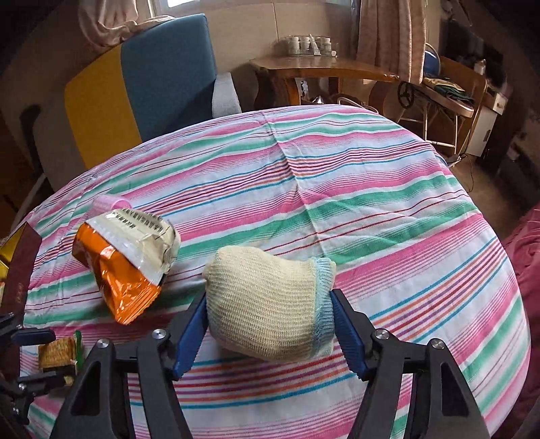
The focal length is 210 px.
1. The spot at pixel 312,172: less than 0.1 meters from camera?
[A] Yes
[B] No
[B]
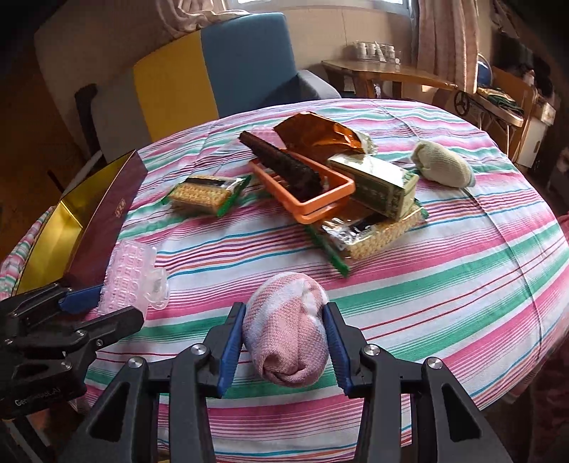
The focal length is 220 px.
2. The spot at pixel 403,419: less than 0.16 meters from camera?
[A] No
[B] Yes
[B]
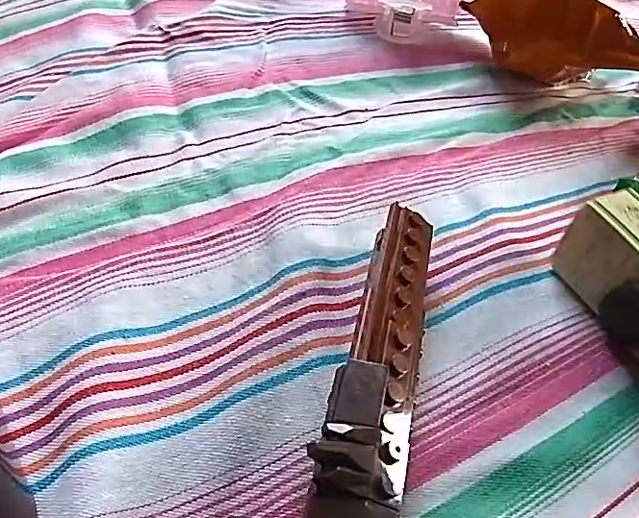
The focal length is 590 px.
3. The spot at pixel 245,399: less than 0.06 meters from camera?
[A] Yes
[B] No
[B]
